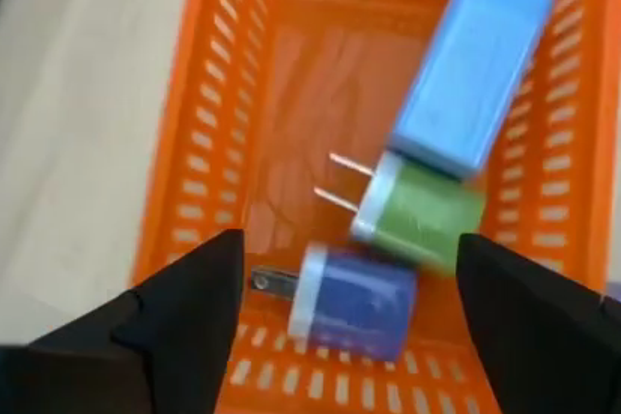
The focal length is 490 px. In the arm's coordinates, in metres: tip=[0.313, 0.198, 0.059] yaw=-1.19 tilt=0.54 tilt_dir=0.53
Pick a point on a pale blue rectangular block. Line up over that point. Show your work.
Pale blue rectangular block: pixel (466, 70)
Going straight down, the gripper lands at: (349, 254)
Offset right in the image ≈ 0.033 m
Offset up in the image ≈ 0.049 m
Image right, in the arm's axes = (cos(yaw), sin(yaw)) = (cos(-1.19), sin(-1.19)) = (0.372, -0.928)
Image up, in the arm's axes = (-sin(yaw), cos(yaw)) = (0.928, 0.372)
Move = offset right * image right + offset up * image up = 0.033 * (0.372, -0.928) + 0.049 * (0.928, 0.372) = (0.058, -0.012) m
Target = tip + move = (0.313, 0.198) + (0.058, -0.012) = (0.371, 0.186) m
Distance to move = sqrt(0.058^2 + (-0.012)^2) = 0.059 m
Lined up before the move (within 0.02 m)? 0.059 >= 0.02, so no
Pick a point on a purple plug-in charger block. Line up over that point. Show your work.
Purple plug-in charger block: pixel (363, 306)
Going straight down, the gripper lands at: (349, 254)
Offset right in the image ≈ 0.004 m
Offset up in the image ≈ -0.015 m
Image right, in the arm's axes = (cos(yaw), sin(yaw)) = (cos(-1.19), sin(-1.19)) = (0.372, -0.928)
Image up, in the arm's axes = (-sin(yaw), cos(yaw)) = (0.928, 0.372)
Move = offset right * image right + offset up * image up = 0.004 * (0.372, -0.928) + (-0.015) * (0.928, 0.372) = (-0.012, -0.009) m
Target = tip + move = (0.313, 0.198) + (-0.012, -0.009) = (0.301, 0.189) m
Distance to move = sqrt((-0.012)^2 + (-0.009)^2) = 0.015 m
Lined up before the move (within 0.02 m)? 0.015 < 0.02, so yes
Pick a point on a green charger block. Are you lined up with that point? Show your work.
Green charger block: pixel (423, 207)
Going straight down, the gripper lands at: (349, 254)
Offset right in the image ≈ 0.021 m
Offset up in the image ≈ 0.013 m
Image right, in the arm's axes = (cos(yaw), sin(yaw)) = (cos(-1.19), sin(-1.19)) = (0.372, -0.928)
Image up, in the arm's axes = (-sin(yaw), cos(yaw)) = (0.928, 0.372)
Move = offset right * image right + offset up * image up = 0.021 * (0.372, -0.928) + 0.013 * (0.928, 0.372) = (0.020, -0.015) m
Target = tip + move = (0.313, 0.198) + (0.020, -0.015) = (0.333, 0.183) m
Distance to move = sqrt(0.020^2 + (-0.015)^2) = 0.025 m
Lined up (within 0.02 m)? 0.025 >= 0.02, so no
